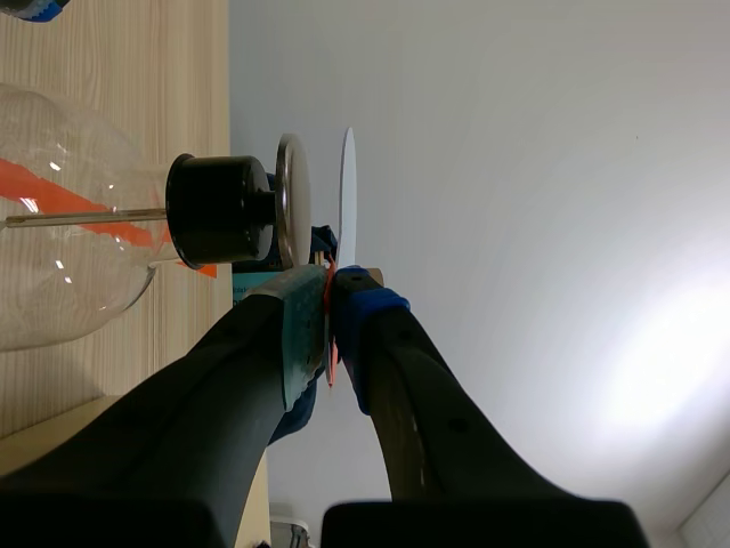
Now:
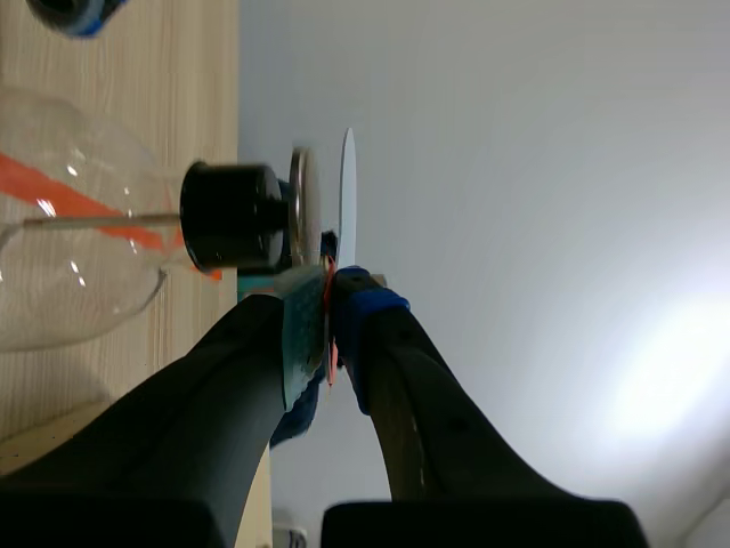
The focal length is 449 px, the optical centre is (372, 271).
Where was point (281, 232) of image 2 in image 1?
[270, 226]
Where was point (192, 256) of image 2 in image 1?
[179, 251]
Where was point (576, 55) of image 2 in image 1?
[569, 45]
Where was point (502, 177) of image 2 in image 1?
[496, 169]
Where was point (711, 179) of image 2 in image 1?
[704, 169]
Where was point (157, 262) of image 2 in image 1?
[146, 258]
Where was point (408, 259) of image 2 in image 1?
[404, 253]
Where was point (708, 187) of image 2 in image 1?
[702, 177]
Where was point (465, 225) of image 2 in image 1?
[460, 218]
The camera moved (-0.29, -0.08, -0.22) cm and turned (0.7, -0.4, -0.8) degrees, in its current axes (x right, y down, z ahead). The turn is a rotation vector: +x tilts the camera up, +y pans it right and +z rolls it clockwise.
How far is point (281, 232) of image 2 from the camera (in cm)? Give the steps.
Match in image 1: (270, 226)
Lens distortion: small
Corrected for the turn = (270, 226) rotated by (-0.7, 0.4, 0.8) degrees = (274, 230)
Shift in x = 274 - 281 = -7 px, too small to triangulate
Depth by eye ≈ 15.8 cm
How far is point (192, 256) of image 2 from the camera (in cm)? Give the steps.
Match in image 1: (179, 251)
Lens distortion: small
Corrected for the turn = (179, 251) rotated by (-0.7, 0.4, 0.8) degrees = (183, 254)
Shift in x = 183 - 192 = -9 px, too small to triangulate
Depth by eye ≈ 15.2 cm
